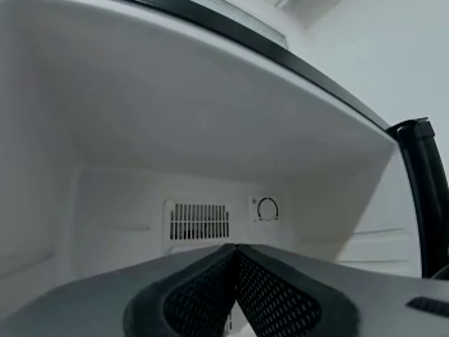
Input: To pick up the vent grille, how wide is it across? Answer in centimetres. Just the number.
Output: 5
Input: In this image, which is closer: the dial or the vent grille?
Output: vent grille
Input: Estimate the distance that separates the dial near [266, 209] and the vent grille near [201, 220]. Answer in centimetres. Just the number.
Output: 12
